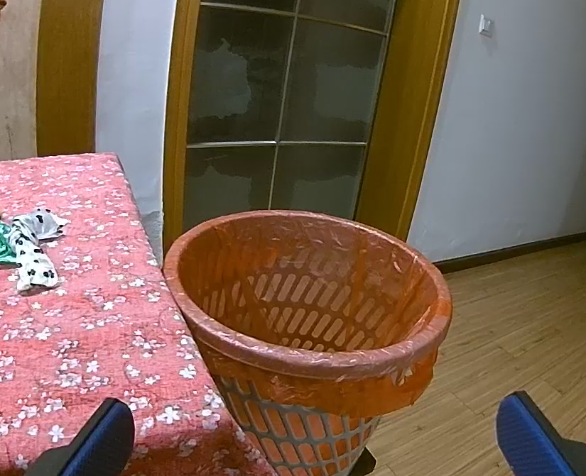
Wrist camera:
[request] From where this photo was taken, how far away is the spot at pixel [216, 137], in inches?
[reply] Around 61.0 inches.
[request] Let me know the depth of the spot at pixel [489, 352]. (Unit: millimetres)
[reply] Around 1547 millimetres.
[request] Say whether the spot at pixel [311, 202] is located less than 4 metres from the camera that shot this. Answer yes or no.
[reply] Yes.
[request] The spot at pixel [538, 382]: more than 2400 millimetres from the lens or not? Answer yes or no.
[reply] No.
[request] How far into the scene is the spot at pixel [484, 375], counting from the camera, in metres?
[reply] Around 1.417 metres.
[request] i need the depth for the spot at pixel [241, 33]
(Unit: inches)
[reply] Around 55.7 inches.
